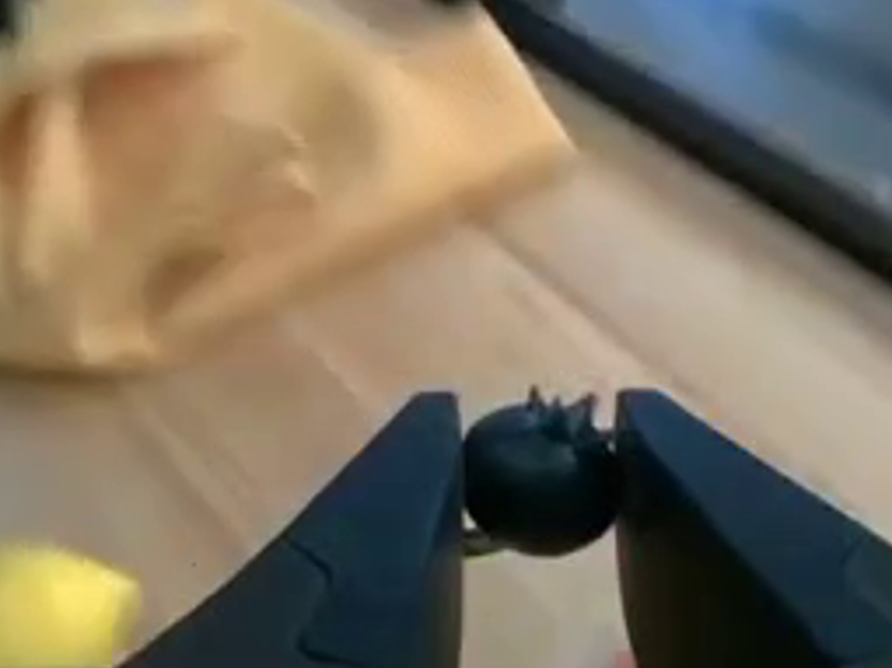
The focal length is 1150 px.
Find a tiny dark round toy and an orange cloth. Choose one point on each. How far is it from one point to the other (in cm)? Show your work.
Tiny dark round toy: pixel (540, 452), depth ≈ 10.2 cm
Orange cloth: pixel (82, 187), depth ≈ 43.7 cm
Gap across the image ≈ 15.3 cm
Depth gap = 43.7 - 10.2 = 33.5 cm
Straight-line distance = √(gap across the image² + depth gap²) = √(15.3² + 33.5²) = 36.8 cm
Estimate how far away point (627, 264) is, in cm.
44.6
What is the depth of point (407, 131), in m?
0.46
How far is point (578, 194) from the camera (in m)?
0.48
